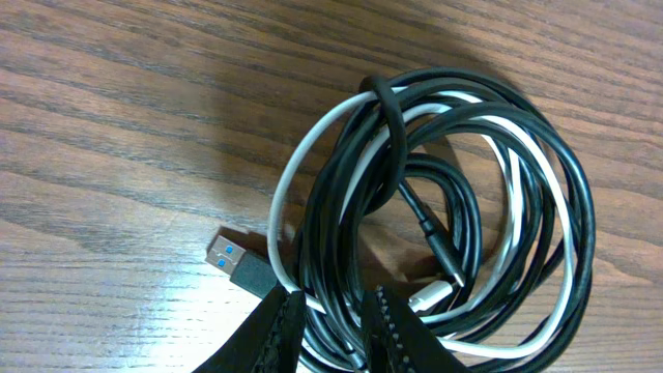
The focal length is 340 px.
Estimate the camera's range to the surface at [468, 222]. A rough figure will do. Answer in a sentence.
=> Measured from the camera, the surface at [468, 222] is 6 inches away.
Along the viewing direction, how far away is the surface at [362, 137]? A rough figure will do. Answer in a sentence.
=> The camera sees the surface at [362, 137] at a depth of 4 inches.
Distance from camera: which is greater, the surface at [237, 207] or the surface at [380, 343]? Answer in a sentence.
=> Checking the surface at [237, 207] against the surface at [380, 343], the farther from the camera turns out to be the surface at [237, 207].
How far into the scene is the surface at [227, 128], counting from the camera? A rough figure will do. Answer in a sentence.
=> The camera is separated from the surface at [227, 128] by 5 inches.
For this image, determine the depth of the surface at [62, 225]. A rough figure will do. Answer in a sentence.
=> The surface at [62, 225] lies at roughly 5 inches from the camera.
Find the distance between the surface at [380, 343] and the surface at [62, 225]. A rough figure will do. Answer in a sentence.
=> Taking depth into account, the surface at [380, 343] and the surface at [62, 225] are 5 inches apart.
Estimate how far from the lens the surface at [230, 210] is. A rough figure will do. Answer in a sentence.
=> Seen from the camera, the surface at [230, 210] lies at a depth of 5 inches.
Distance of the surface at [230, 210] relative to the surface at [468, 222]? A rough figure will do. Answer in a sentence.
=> The distance separating the surface at [468, 222] and the surface at [230, 210] is roughly 4 inches.
